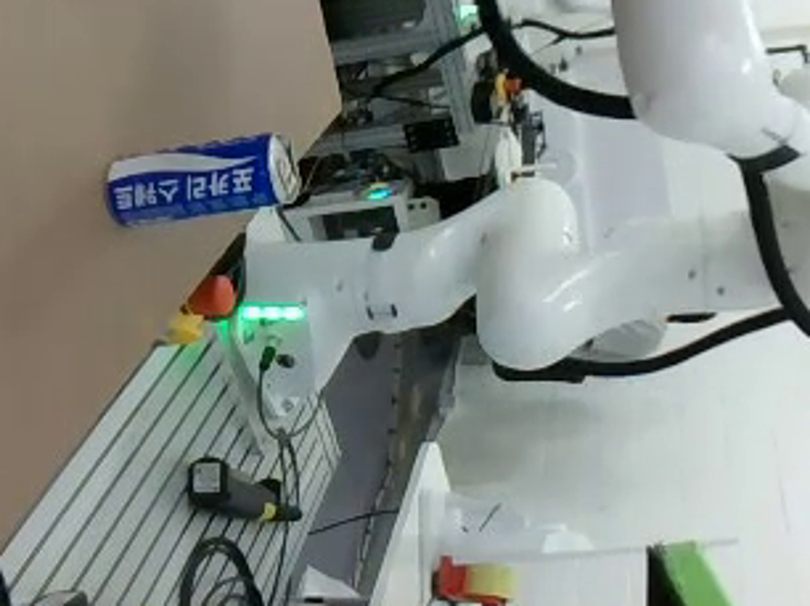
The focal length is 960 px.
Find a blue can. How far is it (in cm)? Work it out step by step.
Position in the image: (228, 175)
Endpoints: (196, 147), (207, 215)
Size in pixels = √((207 − 196)² + (215 − 147)²) = 69 px
Physical size ≈ 4.9 cm
Distance from the camera = focal length × physical size ÷ size in pixels = 960 × 4.9 ÷ 69 = 68.2 cm
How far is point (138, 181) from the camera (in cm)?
69.8
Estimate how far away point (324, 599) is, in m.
1.286
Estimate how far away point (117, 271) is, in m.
0.760
